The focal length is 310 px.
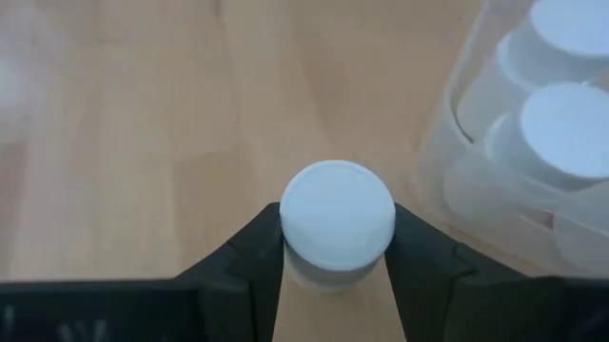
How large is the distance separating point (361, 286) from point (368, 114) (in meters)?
0.102

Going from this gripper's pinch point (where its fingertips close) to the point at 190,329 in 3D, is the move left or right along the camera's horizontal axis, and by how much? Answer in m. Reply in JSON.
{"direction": "left", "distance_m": 0.024}

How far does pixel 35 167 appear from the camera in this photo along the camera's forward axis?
19.6 centimetres

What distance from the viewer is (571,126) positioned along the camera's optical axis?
10.4cm

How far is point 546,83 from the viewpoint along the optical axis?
0.125 m

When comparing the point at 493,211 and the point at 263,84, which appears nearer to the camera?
the point at 493,211

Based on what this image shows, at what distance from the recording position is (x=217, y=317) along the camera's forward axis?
42 millimetres

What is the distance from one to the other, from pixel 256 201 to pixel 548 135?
135 millimetres

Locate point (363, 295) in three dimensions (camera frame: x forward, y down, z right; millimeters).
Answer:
(154, 62, 29)

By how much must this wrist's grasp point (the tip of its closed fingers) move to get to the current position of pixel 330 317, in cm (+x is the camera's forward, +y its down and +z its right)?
(4.2, 5.3, 0.2)

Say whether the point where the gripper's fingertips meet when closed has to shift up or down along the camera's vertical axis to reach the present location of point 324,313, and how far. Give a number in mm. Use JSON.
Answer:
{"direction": "down", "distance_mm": 52}

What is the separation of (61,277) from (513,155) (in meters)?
0.224

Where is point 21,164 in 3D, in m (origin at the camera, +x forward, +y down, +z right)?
(0.197, -0.004, -0.182)

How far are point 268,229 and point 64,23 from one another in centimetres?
28.0

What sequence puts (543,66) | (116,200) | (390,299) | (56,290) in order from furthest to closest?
(116,200) > (390,299) > (543,66) > (56,290)

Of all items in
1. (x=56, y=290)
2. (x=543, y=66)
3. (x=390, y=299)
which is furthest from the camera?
(x=390, y=299)

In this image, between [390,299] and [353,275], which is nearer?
[353,275]

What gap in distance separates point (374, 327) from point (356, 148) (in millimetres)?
96

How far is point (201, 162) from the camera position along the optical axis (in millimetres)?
189

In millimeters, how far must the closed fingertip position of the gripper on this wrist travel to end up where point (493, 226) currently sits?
85

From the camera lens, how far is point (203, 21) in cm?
23.6

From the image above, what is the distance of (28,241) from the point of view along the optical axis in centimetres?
17.7

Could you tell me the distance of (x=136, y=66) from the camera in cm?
22.3

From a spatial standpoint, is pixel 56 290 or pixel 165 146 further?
pixel 165 146

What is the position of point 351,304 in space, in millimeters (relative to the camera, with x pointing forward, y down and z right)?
(153, 66, 23)

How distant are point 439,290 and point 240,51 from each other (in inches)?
8.07

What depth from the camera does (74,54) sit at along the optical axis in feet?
0.761
